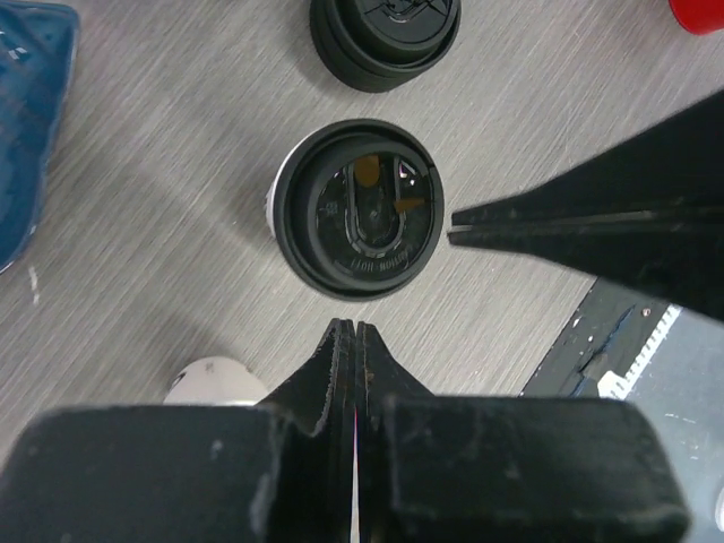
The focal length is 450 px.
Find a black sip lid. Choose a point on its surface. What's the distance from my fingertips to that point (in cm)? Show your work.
Where the fingertips would meet: pixel (353, 328), depth ≈ 14.9 cm
Black sip lid: pixel (358, 191), depth ≈ 20.4 cm
Forward = object depth - fingertip depth = 20.4 - 14.9 = 5.5 cm
Right of the fingertips ≈ 0.1 cm
Down from the fingertips ≈ -5.6 cm
Straight-line distance = √(forward² + right² + down²) = √(5.5² + 0.1² + (-5.6)²) = 7.8 cm
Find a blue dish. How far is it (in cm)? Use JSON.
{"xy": [39, 33], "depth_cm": 22.9}
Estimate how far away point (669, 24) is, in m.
0.423
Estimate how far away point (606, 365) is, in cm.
45.6
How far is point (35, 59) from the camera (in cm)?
23.4
